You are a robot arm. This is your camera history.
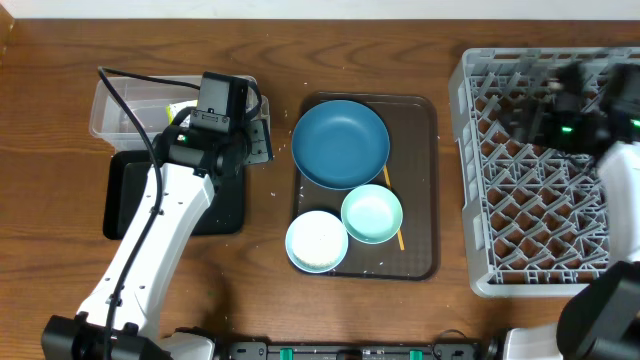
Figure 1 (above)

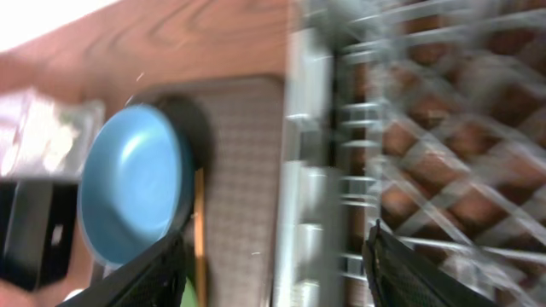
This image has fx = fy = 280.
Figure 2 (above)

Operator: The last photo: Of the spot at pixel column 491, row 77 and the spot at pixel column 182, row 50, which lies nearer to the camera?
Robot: The spot at pixel column 491, row 77.
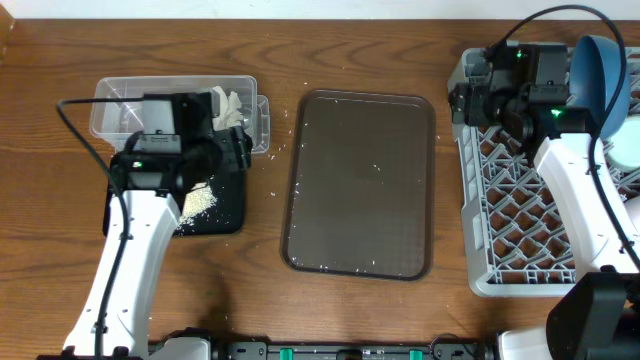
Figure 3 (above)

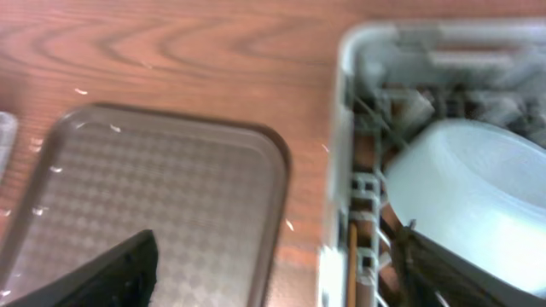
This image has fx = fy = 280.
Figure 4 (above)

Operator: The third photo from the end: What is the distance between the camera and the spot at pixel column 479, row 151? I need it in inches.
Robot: 8.2 inches.
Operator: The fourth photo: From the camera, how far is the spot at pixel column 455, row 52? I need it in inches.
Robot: 8.8 inches.
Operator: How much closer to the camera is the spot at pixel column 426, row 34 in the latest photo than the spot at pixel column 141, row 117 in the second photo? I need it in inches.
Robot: 6.6 inches.
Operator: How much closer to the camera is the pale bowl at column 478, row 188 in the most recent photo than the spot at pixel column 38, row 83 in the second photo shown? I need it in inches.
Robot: 19.4 inches.
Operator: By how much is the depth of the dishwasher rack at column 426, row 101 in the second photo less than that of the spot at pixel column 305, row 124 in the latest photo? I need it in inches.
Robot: 2.6 inches.
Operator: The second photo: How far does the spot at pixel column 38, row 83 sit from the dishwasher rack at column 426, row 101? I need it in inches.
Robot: 31.7 inches.
